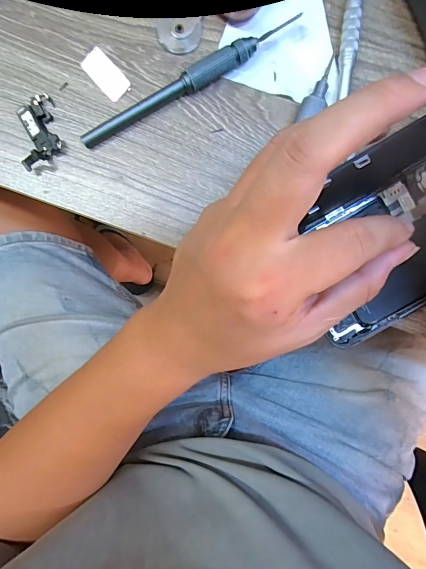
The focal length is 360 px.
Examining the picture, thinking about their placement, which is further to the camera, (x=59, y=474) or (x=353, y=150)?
(x=59, y=474)

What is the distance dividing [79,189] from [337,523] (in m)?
0.306

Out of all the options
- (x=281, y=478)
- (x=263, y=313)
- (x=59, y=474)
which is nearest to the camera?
(x=263, y=313)

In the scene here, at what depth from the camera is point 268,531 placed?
271 millimetres

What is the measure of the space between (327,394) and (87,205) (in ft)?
1.078

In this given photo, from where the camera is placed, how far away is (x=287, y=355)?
44.8 centimetres

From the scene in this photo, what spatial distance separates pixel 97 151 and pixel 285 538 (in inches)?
11.97

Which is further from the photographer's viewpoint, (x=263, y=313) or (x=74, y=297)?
(x=74, y=297)

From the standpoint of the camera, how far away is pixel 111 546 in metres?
0.245

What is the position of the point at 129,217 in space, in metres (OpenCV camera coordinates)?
(-0.054, -0.043, 0.229)

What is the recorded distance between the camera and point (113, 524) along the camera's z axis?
0.258m

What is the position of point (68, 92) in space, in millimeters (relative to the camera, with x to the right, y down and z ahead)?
(-91, -120, 223)

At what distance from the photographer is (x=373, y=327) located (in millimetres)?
227

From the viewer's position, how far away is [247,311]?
0.154 metres

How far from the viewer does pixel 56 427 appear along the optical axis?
240 mm

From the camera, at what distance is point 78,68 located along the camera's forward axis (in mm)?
222

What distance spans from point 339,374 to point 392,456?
100mm

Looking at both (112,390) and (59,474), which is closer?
(112,390)

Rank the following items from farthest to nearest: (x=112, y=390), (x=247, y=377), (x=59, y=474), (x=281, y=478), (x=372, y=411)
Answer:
(x=247, y=377), (x=372, y=411), (x=281, y=478), (x=59, y=474), (x=112, y=390)

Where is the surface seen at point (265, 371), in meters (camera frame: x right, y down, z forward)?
(0.067, 0.110, 0.451)

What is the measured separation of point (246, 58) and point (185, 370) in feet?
0.623

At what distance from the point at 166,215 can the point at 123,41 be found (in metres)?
0.110

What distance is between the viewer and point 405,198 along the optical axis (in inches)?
8.75
